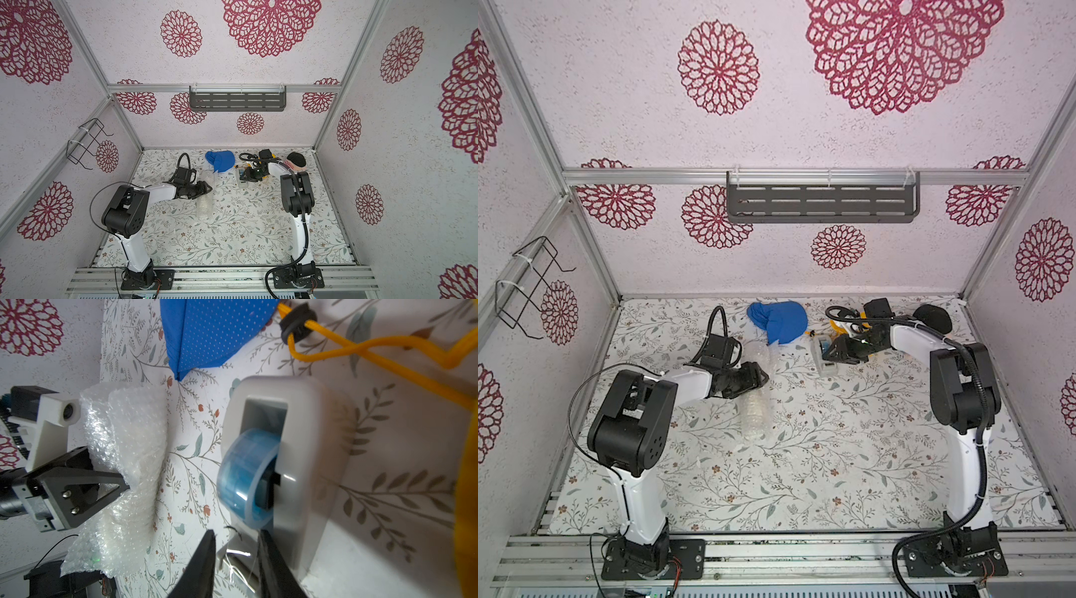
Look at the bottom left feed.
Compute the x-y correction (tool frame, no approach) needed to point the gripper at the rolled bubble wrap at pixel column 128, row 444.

Slide 4.4 inches left and 0.5 inches up.

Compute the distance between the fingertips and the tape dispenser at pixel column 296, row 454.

The tape dispenser at pixel column 296, row 454 is 2.4 inches away.

